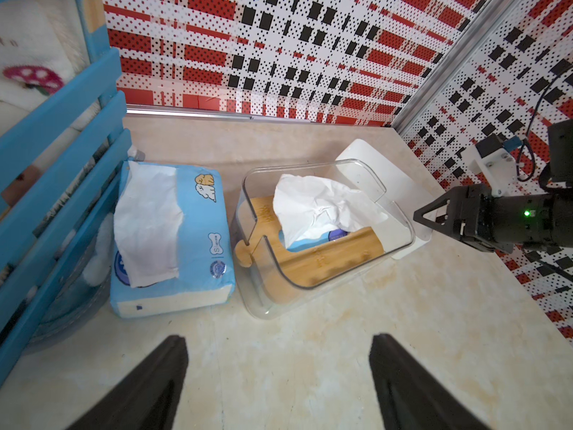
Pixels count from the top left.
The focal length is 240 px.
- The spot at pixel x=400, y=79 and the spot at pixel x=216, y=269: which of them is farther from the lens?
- The spot at pixel x=400, y=79.
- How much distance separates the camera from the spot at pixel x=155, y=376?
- 72mm.
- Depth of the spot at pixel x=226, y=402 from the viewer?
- 217mm.
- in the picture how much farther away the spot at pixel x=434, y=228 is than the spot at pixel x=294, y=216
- 112mm.
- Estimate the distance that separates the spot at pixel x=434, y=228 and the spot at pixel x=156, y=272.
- 372mm.
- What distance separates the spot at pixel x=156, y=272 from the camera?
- 188mm.
